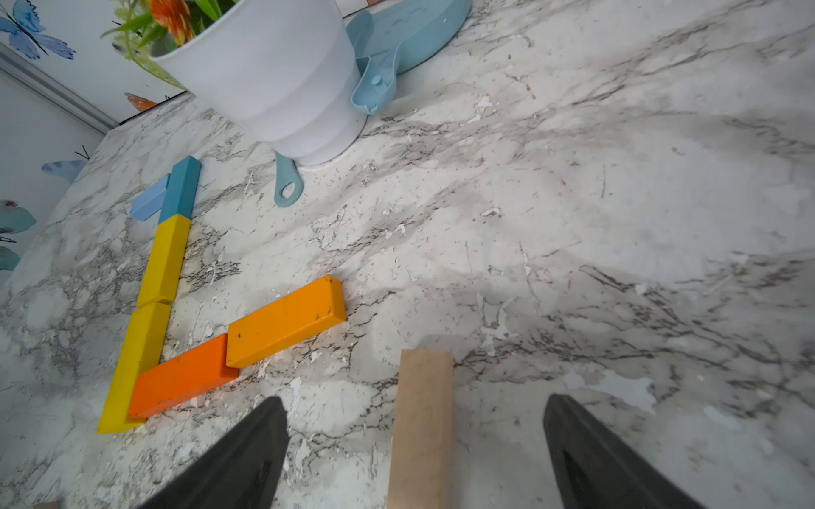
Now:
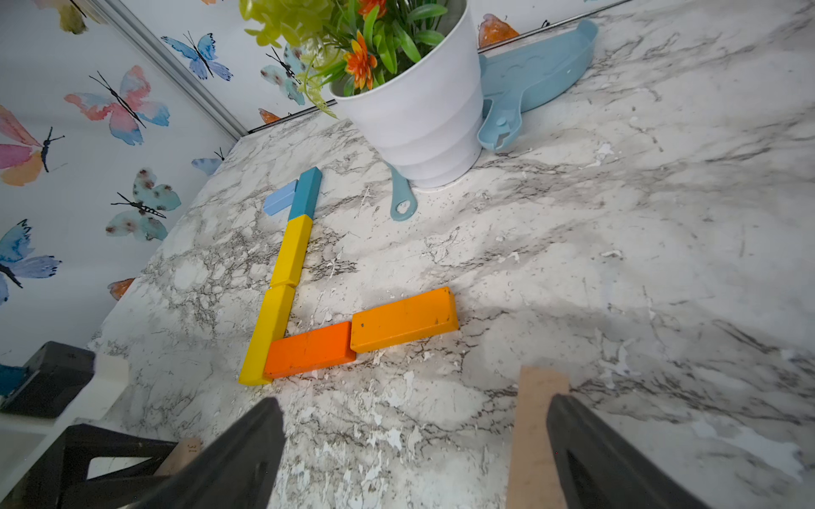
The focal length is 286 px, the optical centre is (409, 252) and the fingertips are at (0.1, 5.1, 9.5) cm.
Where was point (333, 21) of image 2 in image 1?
out of view
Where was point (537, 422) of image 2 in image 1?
[416, 410]
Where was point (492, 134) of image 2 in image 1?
[368, 95]
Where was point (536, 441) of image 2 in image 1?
[418, 432]
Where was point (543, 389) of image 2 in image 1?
[423, 371]
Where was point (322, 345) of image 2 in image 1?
[194, 368]
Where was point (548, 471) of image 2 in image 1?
[428, 463]
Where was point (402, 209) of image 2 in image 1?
[287, 193]
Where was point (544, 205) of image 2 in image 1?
[429, 169]
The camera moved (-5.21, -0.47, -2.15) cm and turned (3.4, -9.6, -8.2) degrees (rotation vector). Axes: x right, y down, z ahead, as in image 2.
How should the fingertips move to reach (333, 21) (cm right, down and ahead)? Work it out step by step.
Match in image 1: out of view, so can't triangulate
Depth by eye: about 21.9 cm
Right of the camera: about -5.9 cm
Down from the camera: about -16.6 cm
From the fingertips = (right, down, depth) - fingertips = (-5.9, -16.6, 21.9) - (0.1, 5.1, 9.5) = (-6.0, -21.7, 12.4) cm
Between the fingers? no
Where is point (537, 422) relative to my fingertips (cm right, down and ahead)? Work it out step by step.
Match in image 1: (416, 410)
Lens distortion: small
With the camera's turn undone = (416, 410) rotated by (-3.4, 9.6, 8.2) degrees = (440, 438)
Shift in x = 440 - 537 = -97 px
Pixels from centre = 440 - 409 = 31 px
Depth = (focal length * move right - pixels from centre * move ahead) / shift = (286 * (-5.21) - 31 * (-2.15)) / (-97) = (-1490.06 - (-66.65)) / (-97) = -1423.41 / (-97) = 14.7 cm
Right of the camera: about 6.5 cm
Down from the camera: about 8.2 cm
From the fingertips = (right, down, depth) - fingertips = (6.5, 8.2, 14.7) - (0.1, 5.1, 9.5) = (6.4, 3.1, 5.2) cm
Between the fingers? no
